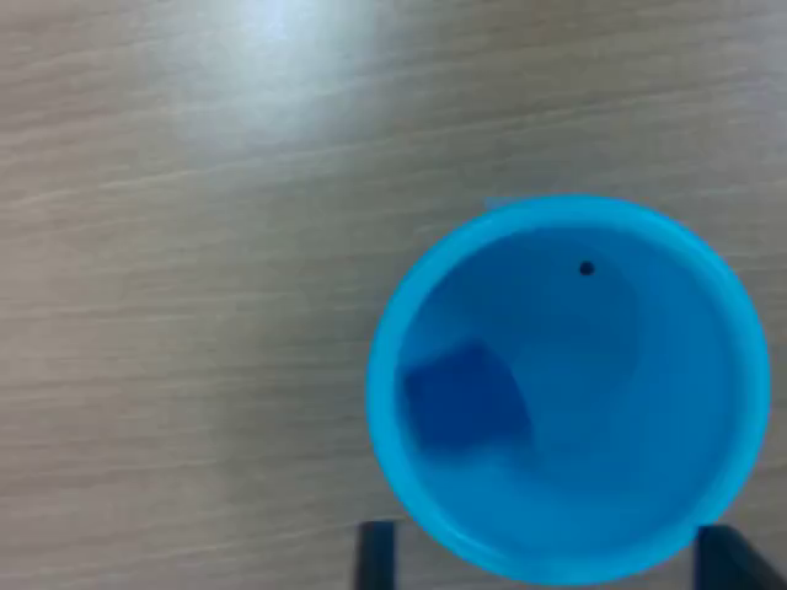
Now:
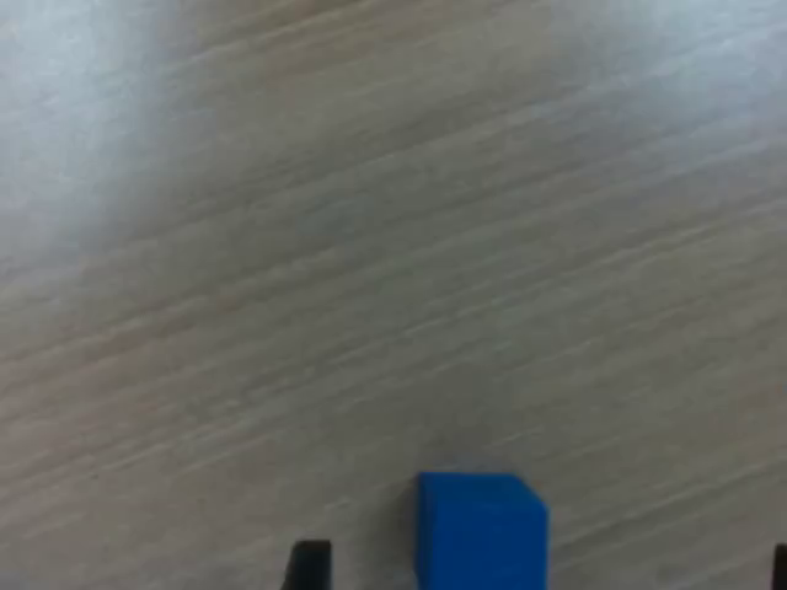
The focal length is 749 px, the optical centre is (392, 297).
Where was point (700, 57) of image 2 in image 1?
out of view
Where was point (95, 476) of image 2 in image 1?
[771, 93]
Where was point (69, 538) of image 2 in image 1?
[741, 134]
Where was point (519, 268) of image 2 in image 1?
out of view
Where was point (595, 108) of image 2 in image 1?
out of view
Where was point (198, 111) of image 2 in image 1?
out of view
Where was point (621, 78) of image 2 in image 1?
out of view
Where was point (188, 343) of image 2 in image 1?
out of view
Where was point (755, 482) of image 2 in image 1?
out of view
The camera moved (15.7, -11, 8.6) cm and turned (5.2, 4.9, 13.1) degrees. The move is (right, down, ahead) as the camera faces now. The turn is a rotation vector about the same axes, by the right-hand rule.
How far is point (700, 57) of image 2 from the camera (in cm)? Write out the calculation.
In image 1: out of view, so can't triangulate
Depth by eye ≈ 19.0 cm
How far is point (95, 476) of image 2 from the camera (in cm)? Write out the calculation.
In image 1: (771, 93)
Lens distortion: small
Without the rotation = (771, 93) rotated by (-5.2, -4.9, -13.1) degrees = (642, 102)
Disparity in x = 642 - 95 = 547 px
Pixels from centre = 642 - 392 = 250 px
Depth = (focal length · move right - pixels from centre · move ahead) / disparity = (749 · 15.7 - 250 · 8.6) / 547 = (11759.3 - 2150) / 547 = 9609.3 / 547 = 17.6 cm
